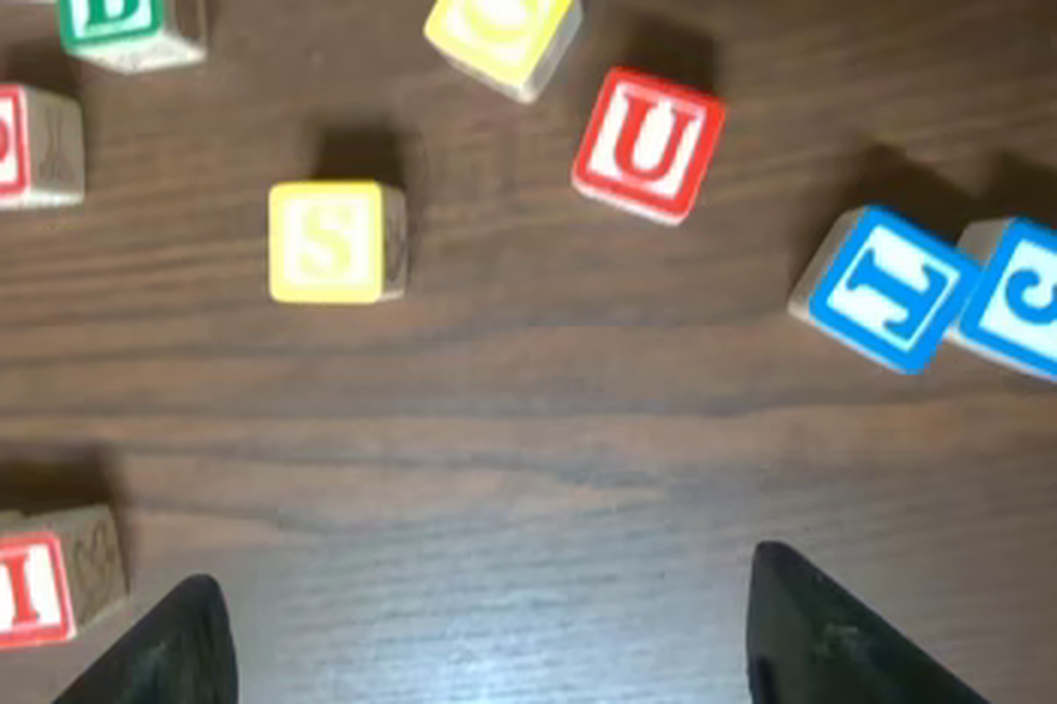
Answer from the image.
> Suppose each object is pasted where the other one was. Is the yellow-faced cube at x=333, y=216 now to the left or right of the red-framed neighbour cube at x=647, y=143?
right
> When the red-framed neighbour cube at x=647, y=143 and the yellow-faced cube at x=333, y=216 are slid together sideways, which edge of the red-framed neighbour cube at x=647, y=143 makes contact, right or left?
left
